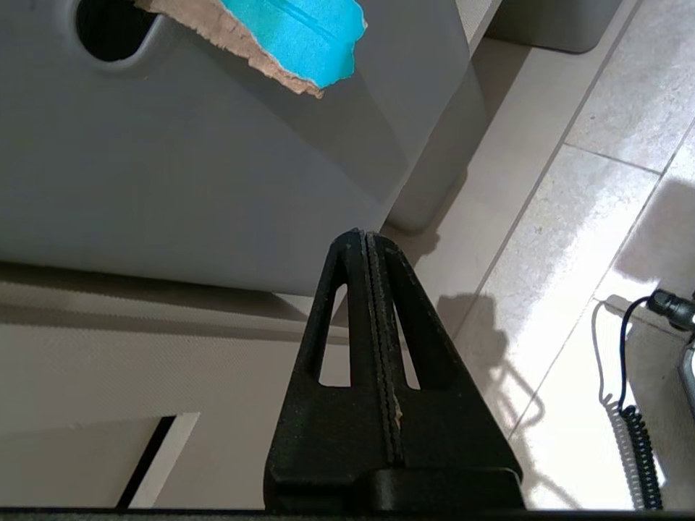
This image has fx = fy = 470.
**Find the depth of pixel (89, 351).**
The camera is 185mm from pixel (89, 351).

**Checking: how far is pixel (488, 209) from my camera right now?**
752mm, roughly.

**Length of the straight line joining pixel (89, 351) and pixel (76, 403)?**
It comes to 24mm.

